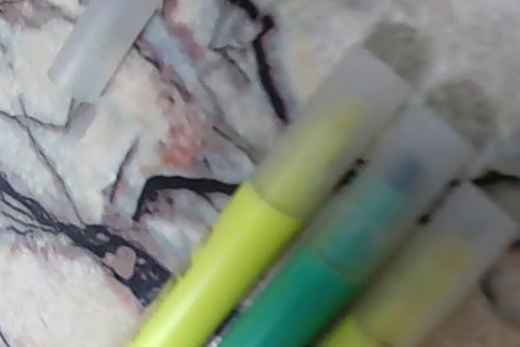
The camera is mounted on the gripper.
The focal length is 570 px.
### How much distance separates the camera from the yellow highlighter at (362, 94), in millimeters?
Its depth is about 110 millimeters.

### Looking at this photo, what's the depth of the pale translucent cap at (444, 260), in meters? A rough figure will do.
I'd say 0.11 meters.

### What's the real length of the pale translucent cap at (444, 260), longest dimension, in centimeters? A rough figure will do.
I'd guess 4 centimeters.

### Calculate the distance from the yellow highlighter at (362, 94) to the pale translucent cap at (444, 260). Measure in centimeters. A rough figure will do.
Just about 4 centimeters.

